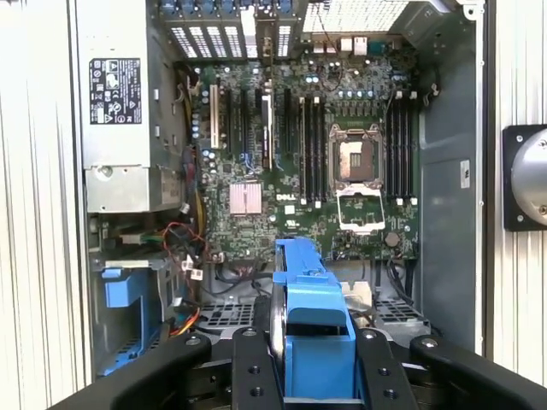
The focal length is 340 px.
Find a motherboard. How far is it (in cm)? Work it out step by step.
Pixel: (321, 168)
Edge pixels: (199, 159), (417, 155)
Size in pixels = √((417 − 199)² + (159 − 155)²) = 218 px
Physical size ≈ 31.6 cm
Depth = focal length × physical size ÷ size in pixels = 340 × 31.6 ÷ 218 = 49.3 cm
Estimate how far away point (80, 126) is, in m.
0.336
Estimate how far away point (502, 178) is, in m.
0.523
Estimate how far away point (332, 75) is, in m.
0.482
